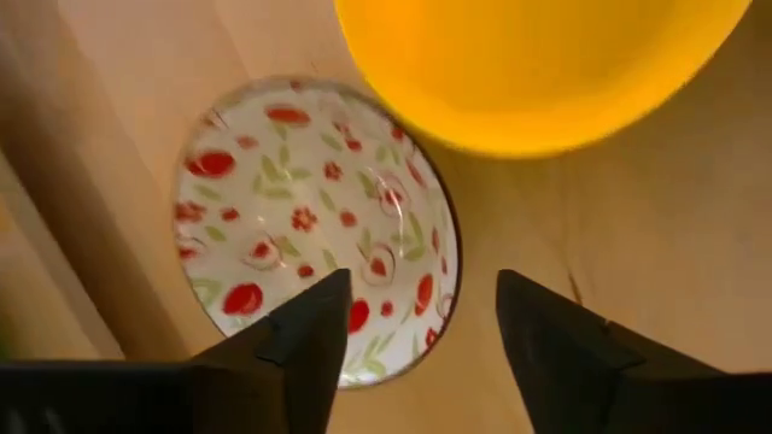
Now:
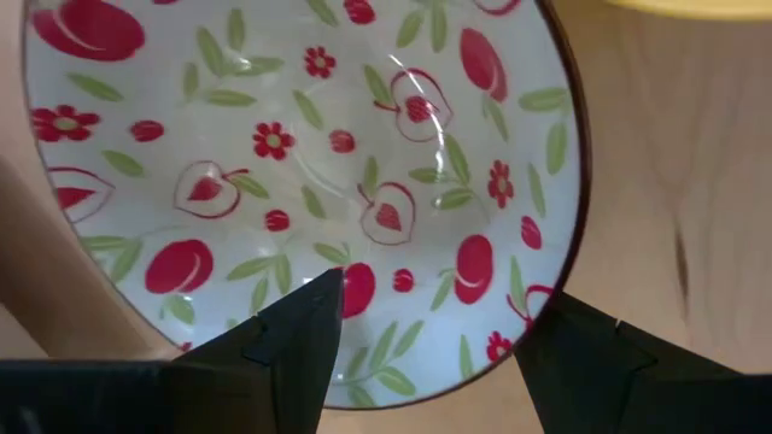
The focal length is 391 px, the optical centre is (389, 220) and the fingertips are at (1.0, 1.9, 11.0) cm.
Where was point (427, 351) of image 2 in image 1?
[396, 348]
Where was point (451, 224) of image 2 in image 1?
[417, 269]
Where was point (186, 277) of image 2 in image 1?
[245, 306]
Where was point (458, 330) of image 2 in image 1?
[413, 332]
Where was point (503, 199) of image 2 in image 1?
[437, 249]
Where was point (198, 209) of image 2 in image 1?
[255, 262]
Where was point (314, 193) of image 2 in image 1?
[330, 252]
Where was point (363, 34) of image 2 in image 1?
[356, 155]
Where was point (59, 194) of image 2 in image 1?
[180, 255]
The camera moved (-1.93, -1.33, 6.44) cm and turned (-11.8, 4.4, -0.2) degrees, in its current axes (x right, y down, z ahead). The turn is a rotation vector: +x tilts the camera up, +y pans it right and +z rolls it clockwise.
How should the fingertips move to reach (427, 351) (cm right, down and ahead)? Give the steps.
Same point in image 1: (396, 348)
Lens distortion: small
With the camera's turn undone = (396, 348) rotated by (11.8, -4.4, 0.2) degrees = (366, 263)
Shift in y = 263 − 351 = -88 px
Pixels from centre = 263 − 220 = 43 px
Depth = (focal length × move down − pixels from centre × move ahead) ÷ shift = (391 × (-1.33) − 43 × 6.44) ÷ (-88) = (-520.03 − 276.92) ÷ (-88) = -796.95 ÷ (-88) = 9.1 cm
Right of the camera = (x − centre x) × depth ÷ focal length = (427 − 389) × 9.1 ÷ 391 = 0.9 cm
Down from the camera = (y − centre y) × depth ÷ focal length = (351 − 220) × 9.1 ÷ 391 = 3.0 cm
From the fingertips = (right, down, depth) − fingertips = (0.9, 3.0, 9.1) − (1.0, 1.9, 11.0) = (-0.1, 1.1, -1.9) cm
If I closed now, would that point be between the fingertips? yes
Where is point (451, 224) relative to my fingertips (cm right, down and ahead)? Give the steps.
Same point in image 1: (417, 269)
Lens distortion: small
With the camera's turn undone = (417, 269) rotated by (11.8, -4.4, 0.2) degrees = (387, 188)
Shift in x = 387 − 451 = -64 px
Pixels from centre = 387 − 389 = -2 px
Depth = (focal length × move right − pixels from centre × move ahead) ÷ shift = (391 × (-1.93) − (-2) × 6.44) ÷ (-64) = (-754.63 − (-12.88)) ÷ (-64) = -741.75 ÷ (-64) = 11.6 cm
Right of the camera = (x − centre x) × depth ÷ focal length = (451 − 389) × 11.6 ÷ 391 = 1.8 cm
Down from the camera = (y − centre y) × depth ÷ focal length = (224 − 220) × 11.6 ÷ 391 = 0.1 cm
From the fingertips = (right, down, depth) − fingertips = (1.8, 0.1, 11.6) − (1.0, 1.9, 11.0) = (0.8, -1.8, 0.6) cm
If I closed now, would that point be between the fingertips? maybe
